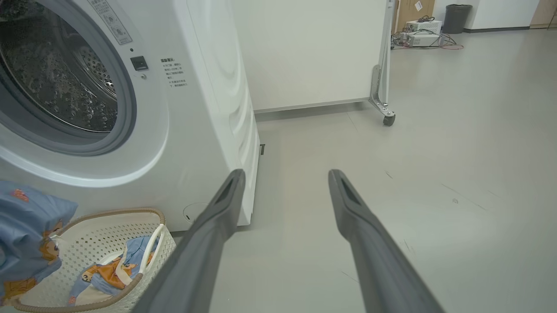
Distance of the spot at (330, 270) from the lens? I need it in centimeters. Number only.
48.6
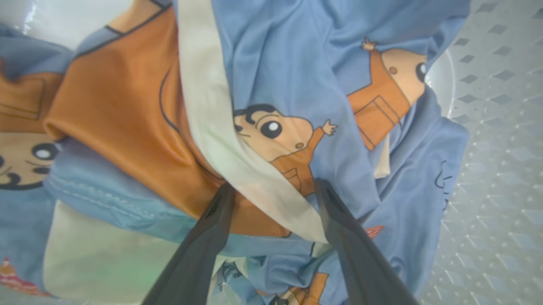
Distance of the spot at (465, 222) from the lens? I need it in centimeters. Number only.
9.5
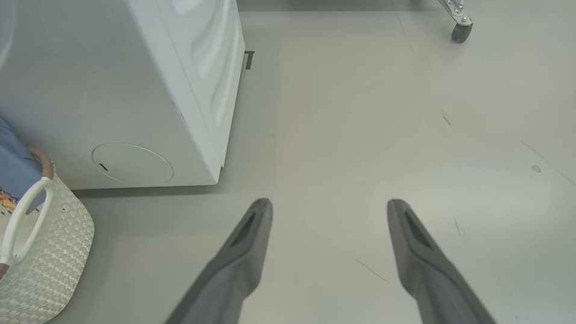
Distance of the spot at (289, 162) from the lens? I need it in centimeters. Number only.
56.4
